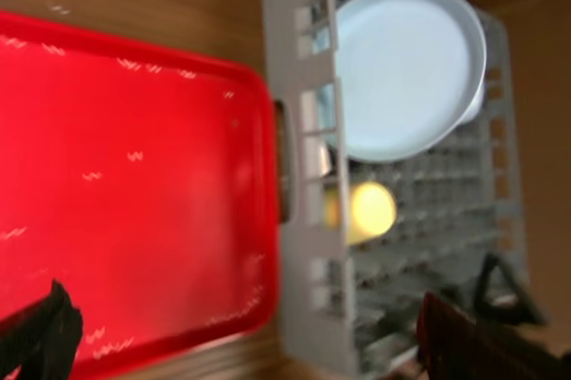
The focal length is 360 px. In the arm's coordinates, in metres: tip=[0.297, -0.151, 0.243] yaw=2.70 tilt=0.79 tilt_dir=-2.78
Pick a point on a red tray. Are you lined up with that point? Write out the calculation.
Red tray: at (87, 155)
Going straight down, the gripper lands at: (78, 241)
Error right in the picture ≈ 0.004 m
Error up in the picture ≈ 0.075 m
Picture right, in the arm's axes = (cos(yaw), sin(yaw)) = (cos(2.70), sin(2.70)) = (-0.904, 0.427)
Picture up, in the arm's axes = (-sin(yaw), cos(yaw)) = (-0.427, -0.904)
Move = error right * picture right + error up * picture up = 0.004 * (-0.904, 0.427) + 0.075 * (-0.427, -0.904) = (-0.036, -0.066) m
Goal = tip + move = (0.297, -0.151) + (-0.036, -0.066) = (0.261, -0.217) m
Distance to move = sqrt((-0.036)^2 + (-0.066)^2) = 0.075 m
Lined up (within 0.02 m)? 0.075 >= 0.02, so no
